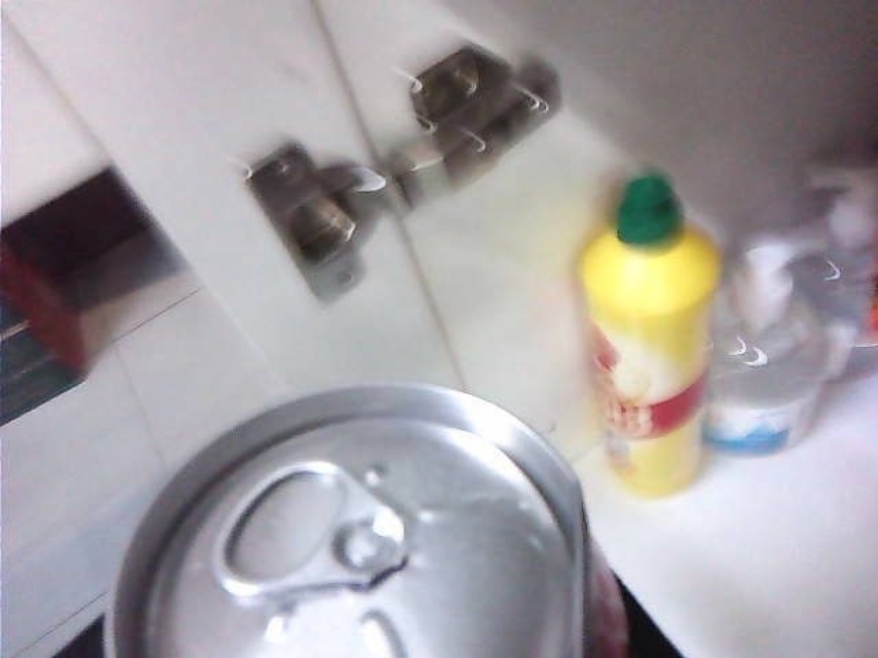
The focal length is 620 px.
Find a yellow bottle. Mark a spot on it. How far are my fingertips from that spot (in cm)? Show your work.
Where the fingertips would meet: at (388, 569), depth ≈ 9.6 cm
Yellow bottle: at (650, 270), depth ≈ 29.4 cm
Forward = object depth - fingertip depth = 29.4 - 9.6 = 19.8 cm
Right of the fingertips ≈ 10.5 cm
Down from the fingertips ≈ -6.4 cm
Distance = sqrt(forward^2 + right^2 + down^2) = sqrt(19.8^2 + 10.5^2 + (-6.4)^2) = 23.3 cm
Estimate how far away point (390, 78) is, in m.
0.206
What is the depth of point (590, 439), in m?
0.453
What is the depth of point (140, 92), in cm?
16.4
